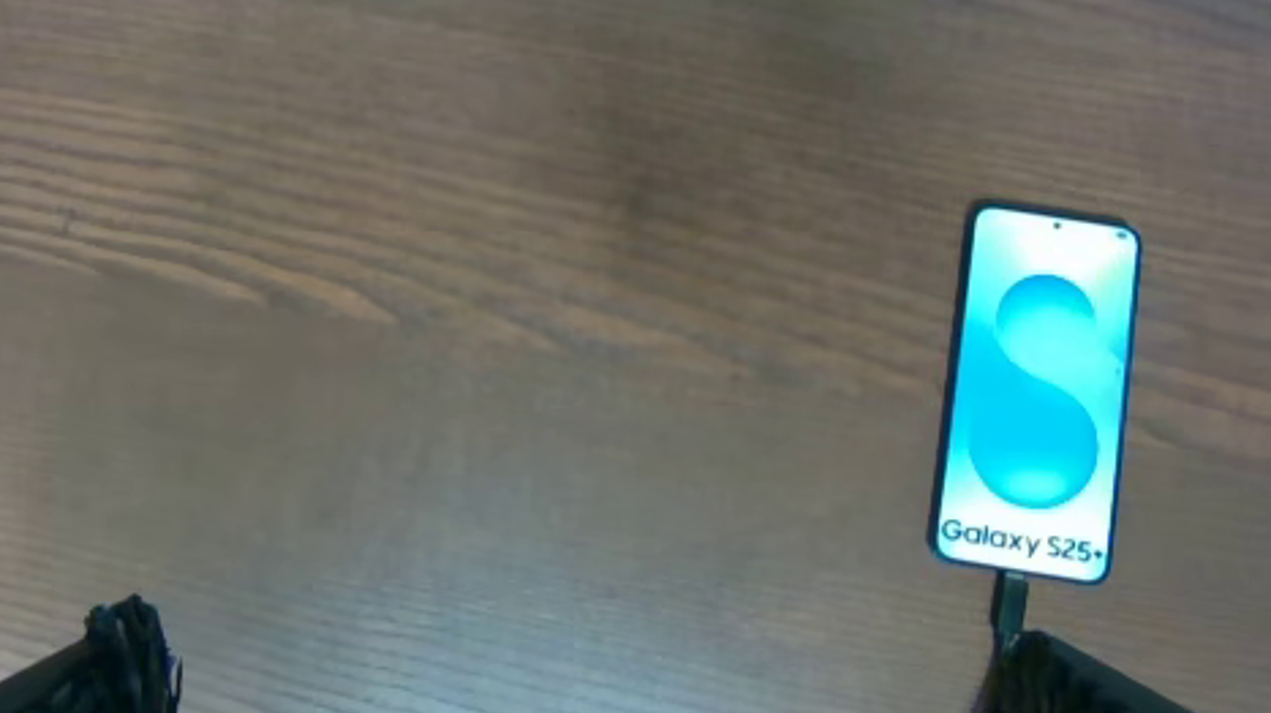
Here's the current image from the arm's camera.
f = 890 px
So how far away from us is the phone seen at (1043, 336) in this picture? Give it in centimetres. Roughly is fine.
38 centimetres
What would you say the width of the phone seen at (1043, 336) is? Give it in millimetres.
74 millimetres
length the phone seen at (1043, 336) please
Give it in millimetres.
156 millimetres
